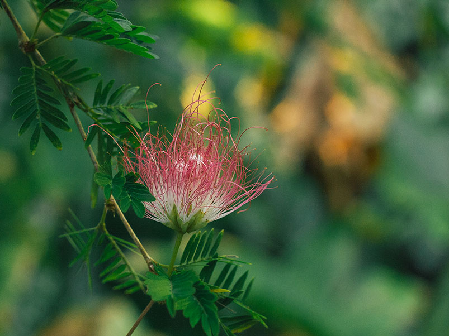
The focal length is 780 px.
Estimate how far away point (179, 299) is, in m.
0.257
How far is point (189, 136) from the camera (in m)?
0.315
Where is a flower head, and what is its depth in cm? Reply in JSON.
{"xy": [195, 169], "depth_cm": 30.5}
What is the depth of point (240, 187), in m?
0.315
